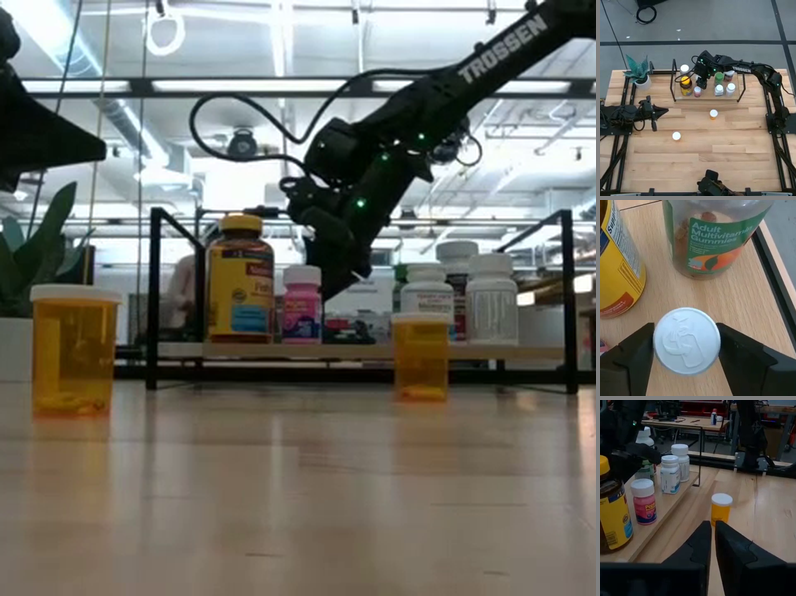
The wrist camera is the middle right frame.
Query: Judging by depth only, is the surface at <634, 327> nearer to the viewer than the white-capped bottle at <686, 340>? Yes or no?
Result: no
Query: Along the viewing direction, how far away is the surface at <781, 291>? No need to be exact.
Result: 18 cm
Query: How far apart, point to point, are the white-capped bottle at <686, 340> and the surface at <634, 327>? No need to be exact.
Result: 8 cm
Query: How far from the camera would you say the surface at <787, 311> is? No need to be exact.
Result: 17 cm
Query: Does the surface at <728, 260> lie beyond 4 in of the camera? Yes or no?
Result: yes
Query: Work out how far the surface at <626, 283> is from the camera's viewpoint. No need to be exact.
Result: 11 cm
